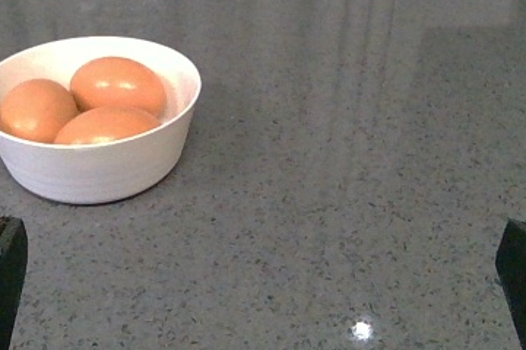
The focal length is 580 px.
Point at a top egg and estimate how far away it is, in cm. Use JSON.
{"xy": [111, 80], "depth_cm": 32.8}
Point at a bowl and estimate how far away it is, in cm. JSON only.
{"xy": [114, 171], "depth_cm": 27.4}
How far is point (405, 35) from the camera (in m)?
0.486
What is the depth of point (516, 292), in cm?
9.6
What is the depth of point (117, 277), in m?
0.252
